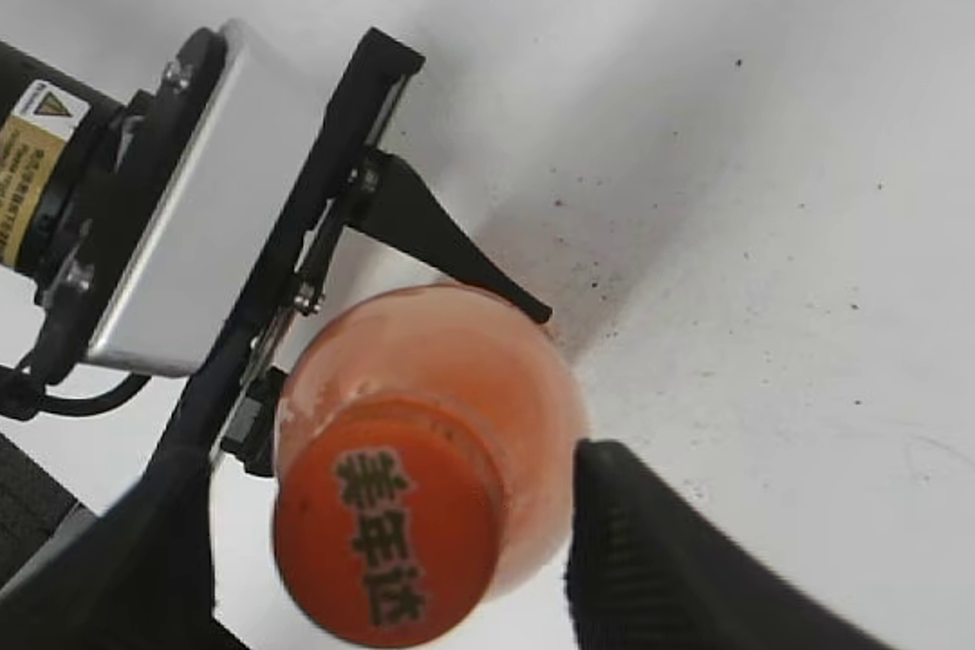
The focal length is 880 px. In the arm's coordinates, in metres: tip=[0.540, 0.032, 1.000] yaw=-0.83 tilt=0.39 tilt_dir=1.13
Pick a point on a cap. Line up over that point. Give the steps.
Cap: at (389, 528)
Spot straight below the gripper: (392, 516)
Offset right in the picture ≈ 0.001 m
Offset up in the picture ≈ 0.002 m
Picture right, in the arm's axes = (cos(yaw), sin(yaw)) = (cos(-0.83), sin(-0.83)) = (0.675, -0.738)
Picture up, in the arm's axes = (-sin(yaw), cos(yaw)) = (0.738, 0.675)
Move = offset right * picture right + offset up * picture up = 0.001 * (0.675, -0.738) + 0.002 * (0.738, 0.675) = (0.002, 0.001) m
Goal = tip + move = (0.540, 0.032) + (0.002, 0.001) = (0.542, 0.033) m
Length of the move = sqrt(0.002^2 + 0.001^2) = 0.002 m
Lined up before the move (within 0.02 m)? 0.002 < 0.02, so yes
